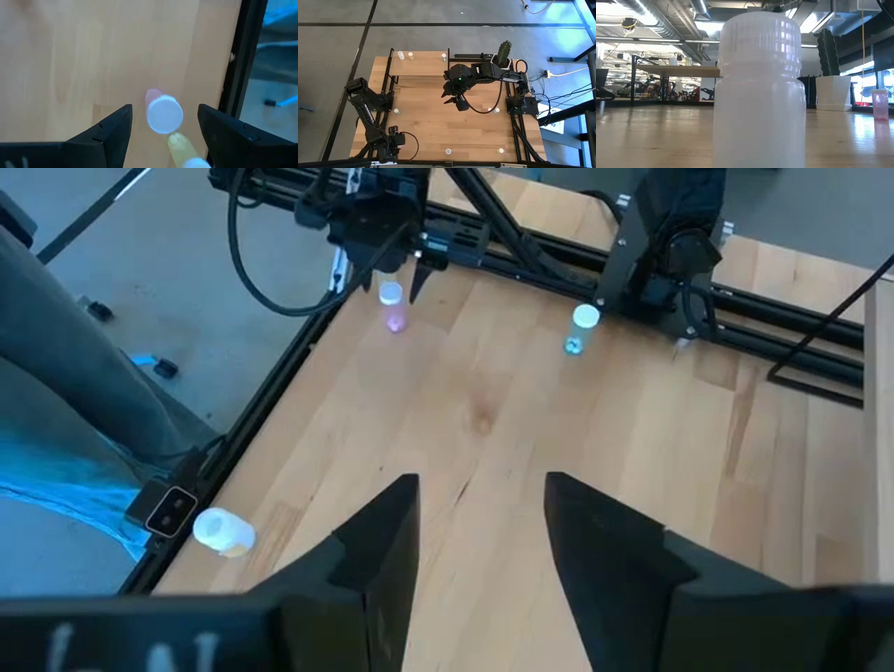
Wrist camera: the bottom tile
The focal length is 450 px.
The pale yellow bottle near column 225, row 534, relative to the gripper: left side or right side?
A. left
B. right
A.
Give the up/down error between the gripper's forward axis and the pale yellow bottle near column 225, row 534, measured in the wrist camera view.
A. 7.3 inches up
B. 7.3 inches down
B.
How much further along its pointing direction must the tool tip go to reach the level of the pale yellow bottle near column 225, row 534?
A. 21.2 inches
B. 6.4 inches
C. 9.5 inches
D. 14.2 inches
C.
